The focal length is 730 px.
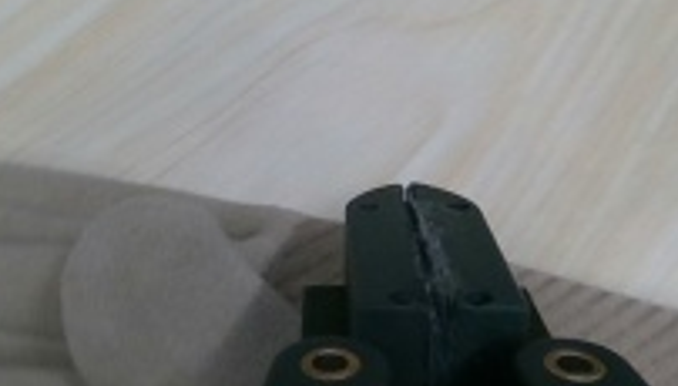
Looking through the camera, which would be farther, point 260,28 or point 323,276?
point 260,28

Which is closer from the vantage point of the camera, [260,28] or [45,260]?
[45,260]

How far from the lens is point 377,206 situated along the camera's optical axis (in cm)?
9.7

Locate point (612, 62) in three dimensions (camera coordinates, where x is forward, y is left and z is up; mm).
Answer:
(141, -53, 25)

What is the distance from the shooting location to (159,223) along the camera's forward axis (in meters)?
0.097

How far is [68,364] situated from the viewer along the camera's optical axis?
9.1 cm

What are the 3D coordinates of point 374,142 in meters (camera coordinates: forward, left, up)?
(0.129, -0.006, 0.009)

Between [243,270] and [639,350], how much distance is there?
0.054m

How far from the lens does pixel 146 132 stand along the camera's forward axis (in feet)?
0.413

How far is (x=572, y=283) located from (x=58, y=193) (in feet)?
0.264

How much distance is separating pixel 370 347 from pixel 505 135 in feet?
0.224

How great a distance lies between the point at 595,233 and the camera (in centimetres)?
12.7

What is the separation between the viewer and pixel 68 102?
0.416 ft

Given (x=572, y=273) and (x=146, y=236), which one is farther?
(x=572, y=273)

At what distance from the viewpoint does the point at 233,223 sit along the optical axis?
4.01 inches

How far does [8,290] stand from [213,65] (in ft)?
0.185

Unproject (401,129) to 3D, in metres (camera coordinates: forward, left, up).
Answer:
(0.131, -0.011, 0.011)

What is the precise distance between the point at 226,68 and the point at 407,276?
2.58 inches

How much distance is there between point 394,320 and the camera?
0.078 metres

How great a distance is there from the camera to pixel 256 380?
0.298 feet

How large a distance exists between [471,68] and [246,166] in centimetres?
4.7
